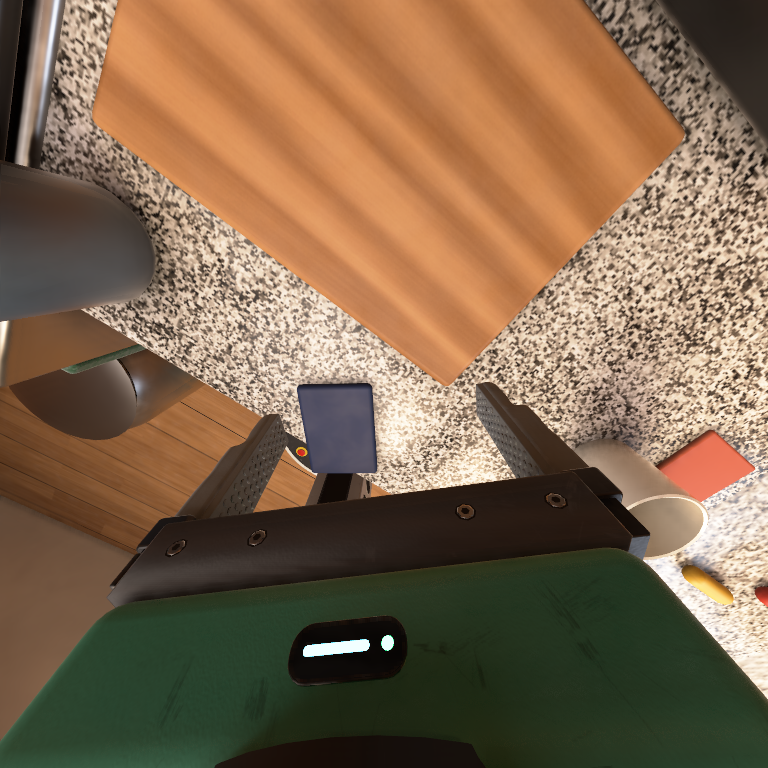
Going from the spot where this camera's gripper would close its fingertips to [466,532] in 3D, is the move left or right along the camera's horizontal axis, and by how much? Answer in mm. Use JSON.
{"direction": "right", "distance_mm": 21}

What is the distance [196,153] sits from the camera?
0.792 feet

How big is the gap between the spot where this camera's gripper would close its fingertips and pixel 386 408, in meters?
0.19

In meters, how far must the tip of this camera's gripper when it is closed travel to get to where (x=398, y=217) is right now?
0.19

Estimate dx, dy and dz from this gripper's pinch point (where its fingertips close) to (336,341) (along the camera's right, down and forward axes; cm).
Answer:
(-5.0, -6.5, 15.6)

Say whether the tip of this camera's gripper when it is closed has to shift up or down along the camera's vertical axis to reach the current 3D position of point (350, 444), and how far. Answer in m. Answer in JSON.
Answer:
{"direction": "down", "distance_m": 0.059}

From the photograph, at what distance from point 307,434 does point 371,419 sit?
0.08 meters

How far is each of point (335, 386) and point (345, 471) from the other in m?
0.12

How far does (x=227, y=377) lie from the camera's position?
13.58 inches

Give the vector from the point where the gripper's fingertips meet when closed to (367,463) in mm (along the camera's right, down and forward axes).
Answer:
(-18, 86, 207)

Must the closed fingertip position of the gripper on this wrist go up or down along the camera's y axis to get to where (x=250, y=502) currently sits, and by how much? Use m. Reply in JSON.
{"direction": "down", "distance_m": 0.033}

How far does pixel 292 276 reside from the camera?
29.4 centimetres

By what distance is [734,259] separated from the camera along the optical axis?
0.876ft

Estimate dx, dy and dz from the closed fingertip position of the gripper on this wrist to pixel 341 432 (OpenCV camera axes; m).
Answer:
(-0.049, 0.043, 0.190)

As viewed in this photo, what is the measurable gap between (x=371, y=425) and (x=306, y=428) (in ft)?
0.27

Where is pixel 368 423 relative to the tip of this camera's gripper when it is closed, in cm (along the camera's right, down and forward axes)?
(-1.6, 3.1, 18.2)

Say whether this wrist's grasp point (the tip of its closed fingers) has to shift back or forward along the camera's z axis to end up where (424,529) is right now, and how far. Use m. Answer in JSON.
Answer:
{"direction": "back", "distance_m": 0.100}

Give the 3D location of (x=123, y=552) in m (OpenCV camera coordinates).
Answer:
(-1.776, 1.149, 1.948)

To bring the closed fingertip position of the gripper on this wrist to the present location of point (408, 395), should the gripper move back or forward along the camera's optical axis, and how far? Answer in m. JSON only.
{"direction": "forward", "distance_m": 0.178}

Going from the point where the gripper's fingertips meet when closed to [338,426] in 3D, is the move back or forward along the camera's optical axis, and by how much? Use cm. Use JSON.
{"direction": "forward", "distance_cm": 18.6}
